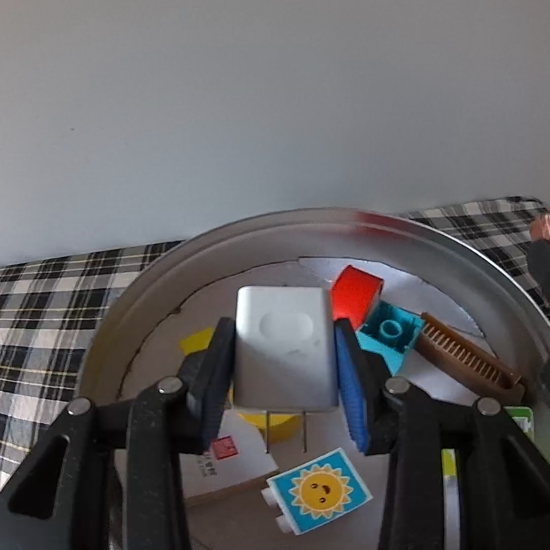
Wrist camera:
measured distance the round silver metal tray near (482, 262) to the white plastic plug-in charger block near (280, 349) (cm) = 16.1
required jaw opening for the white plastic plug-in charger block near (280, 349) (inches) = 1.3
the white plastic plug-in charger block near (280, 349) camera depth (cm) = 10.3
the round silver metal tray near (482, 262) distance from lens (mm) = 184
